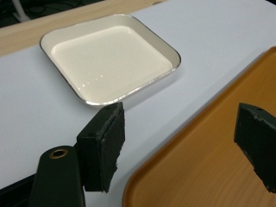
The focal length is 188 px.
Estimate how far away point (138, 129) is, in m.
0.215
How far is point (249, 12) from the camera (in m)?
0.448
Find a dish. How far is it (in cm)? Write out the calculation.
Pixel: (110, 59)
Endpoints: (64, 78), (150, 30)
Size in the image = √((150 − 64)² + (78 − 30)²) = 98 px
True size ≈ 15.0 cm
Distance = focal length × true size / size in the image = 188 × 15.0 / 98 = 28.8 cm
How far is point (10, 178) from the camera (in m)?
0.166
